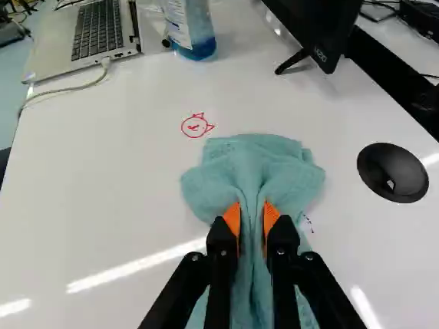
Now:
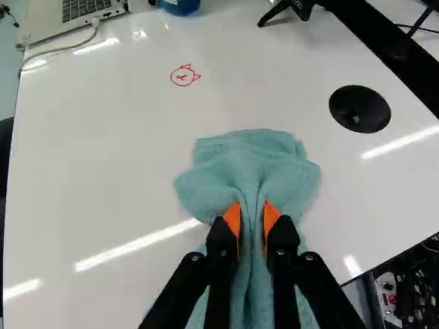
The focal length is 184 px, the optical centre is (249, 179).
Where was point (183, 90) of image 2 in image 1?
[193, 142]
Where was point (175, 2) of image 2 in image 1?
[190, 47]
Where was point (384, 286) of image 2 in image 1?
hidden
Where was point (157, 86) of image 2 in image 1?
[166, 136]
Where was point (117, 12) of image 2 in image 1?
[128, 53]
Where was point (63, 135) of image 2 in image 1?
[55, 191]
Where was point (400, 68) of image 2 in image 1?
[429, 122]
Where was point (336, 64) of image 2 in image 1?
[361, 116]
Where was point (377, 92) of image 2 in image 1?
[410, 151]
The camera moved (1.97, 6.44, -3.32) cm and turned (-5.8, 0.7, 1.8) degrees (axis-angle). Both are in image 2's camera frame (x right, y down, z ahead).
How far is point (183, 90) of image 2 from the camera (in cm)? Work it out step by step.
In image 1: (193, 142)
Lens distortion: small
With the camera's turn undone = (193, 142) rotated by (5.8, -0.7, -1.8) degrees = (188, 124)
Shift in y = 124 - 90 = 34 px
Pixels from centre = 124 - 179 = -55 px
Depth = (focal length · move down - pixels from centre · move ahead) / shift = (184 · 6.44 - (-55) · (-3.32)) / 34 = (1184.96 - 182.6) / 34 = 1002.36 / 34 = 29.5 cm
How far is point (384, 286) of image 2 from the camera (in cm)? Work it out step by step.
In image 1: hidden, so can't triangulate
Estimated depth ≈ 75.7 cm
